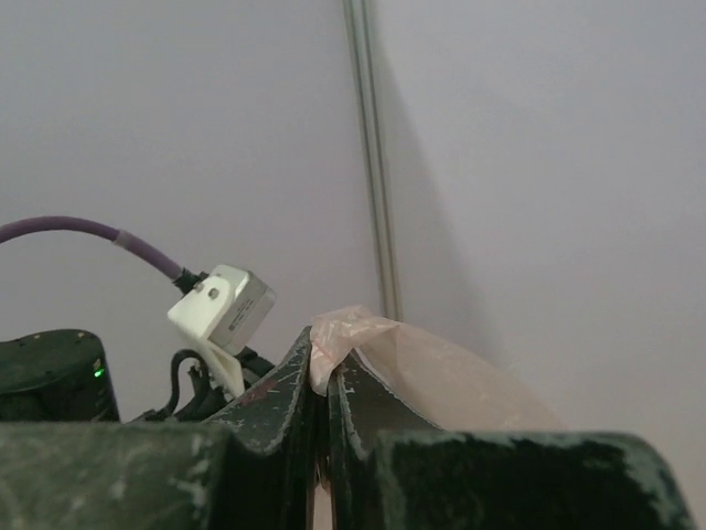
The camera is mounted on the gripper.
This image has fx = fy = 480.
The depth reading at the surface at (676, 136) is 21 in.
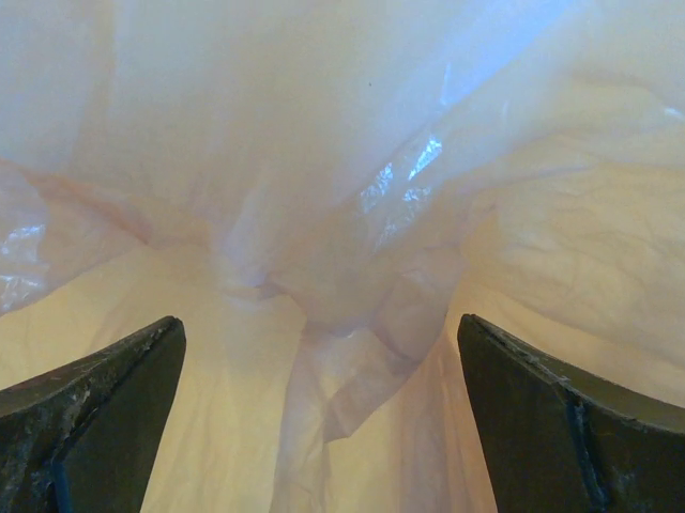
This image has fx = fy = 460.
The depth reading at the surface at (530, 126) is 6 in.
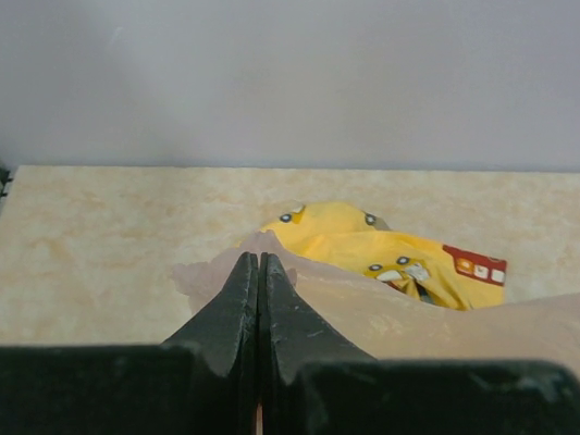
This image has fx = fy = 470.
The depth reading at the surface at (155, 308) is 25 in.
